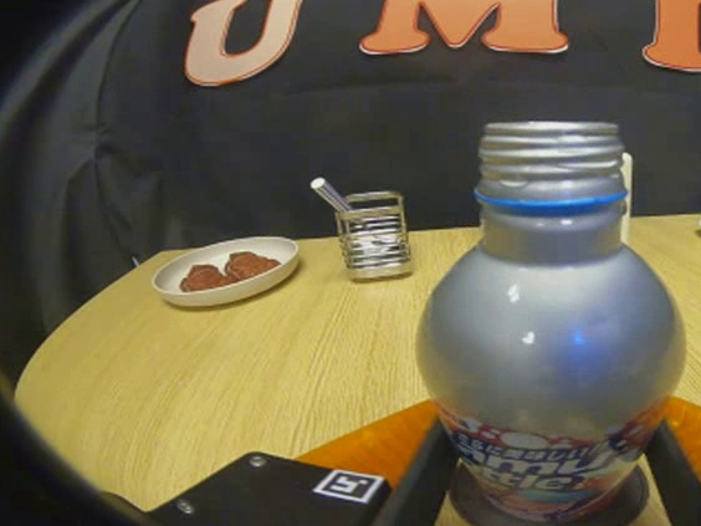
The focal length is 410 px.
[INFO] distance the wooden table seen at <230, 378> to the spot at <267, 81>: 508 millimetres.
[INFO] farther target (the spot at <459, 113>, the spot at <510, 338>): The spot at <459, 113>.
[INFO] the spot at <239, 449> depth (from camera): 208 millimetres.
